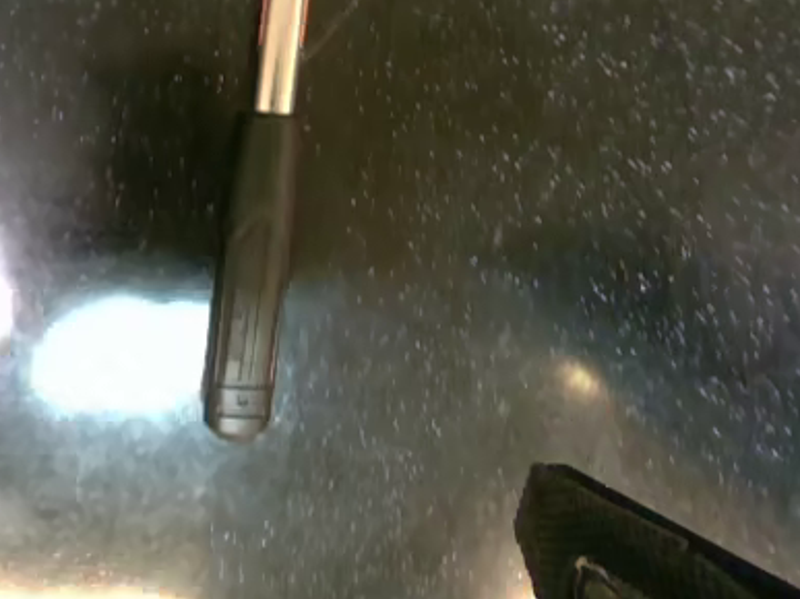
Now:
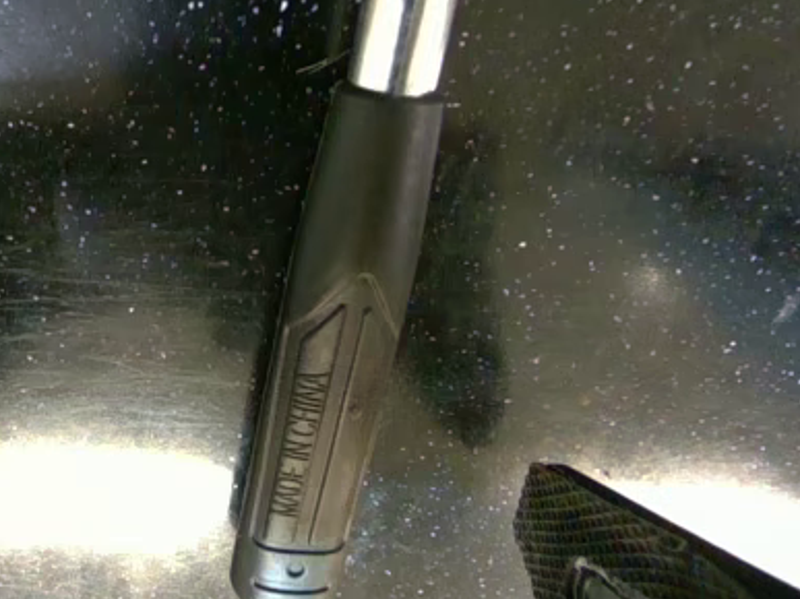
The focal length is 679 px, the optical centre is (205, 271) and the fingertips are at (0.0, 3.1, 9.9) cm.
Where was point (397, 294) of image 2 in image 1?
[282, 222]
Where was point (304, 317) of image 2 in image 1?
[236, 235]
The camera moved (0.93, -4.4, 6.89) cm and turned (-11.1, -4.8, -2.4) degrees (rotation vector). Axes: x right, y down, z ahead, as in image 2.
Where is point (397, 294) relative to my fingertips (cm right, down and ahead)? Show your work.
Match in image 1: (282, 222)
Lens distortion: small
Without the rotation = (282, 222) rotated by (11.1, 4.8, 2.4) degrees = (349, 89)
Parallax in y = 89 − 294 = -205 px
Pixels from centre = 89 − 271 = -182 px
Depth = (focal length × move down − pixels from centre × move ahead) ÷ parallax = (679 × (-4.4) − (-182) × 6.89) ÷ (-205) = (-2987.6 − (-1253.98)) ÷ (-205) = -1733.62 ÷ (-205) = 8.5 cm
Right of the camera = (x − centre x) × depth ÷ focal length = (397 − 205) × 8.5 ÷ 679 = 2.4 cm
Down from the camera = (y − centre y) × depth ÷ focal length = (294 − 271) × 8.5 ÷ 679 = 0.3 cm
Offset = (right, down, depth) − fingertips = (2.4, 0.3, 8.5) − (0.0, 3.1, 9.9) = (2.4, -2.8, -1.4) cm
Would closing now pinch that exact spot? no
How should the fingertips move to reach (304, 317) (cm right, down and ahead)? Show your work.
Match in image 1: (236, 235)
Lens distortion: small
Without the rotation = (236, 235) rotated by (11.1, 4.8, 2.4) degrees = (300, 102)
Parallax in y = 102 − 317 = -215 px
Pixels from centre = 102 − 271 = -169 px
Depth = (focal length × move down − pixels from centre × move ahead) ÷ parallax = (679 × (-4.4) − (-169) × 6.89) ÷ (-215) = (-2987.6 − (-1164.41)) ÷ (-215) = -1823.19 ÷ (-215) = 8.5 cm
Right of the camera = (x − centre x) × depth ÷ focal length = (304 − 205) × 8.5 ÷ 679 = 1.2 cm
Down from the camera = (y − centre y) × depth ÷ focal length = (317 − 271) × 8.5 ÷ 679 = 0.6 cm
Offset = (right, down, depth) − fingertips = (1.2, 0.6, 8.5) − (0.0, 3.1, 9.9) = (1.2, -2.5, -1.4) cm
Would closing now pinch that exact spot? no
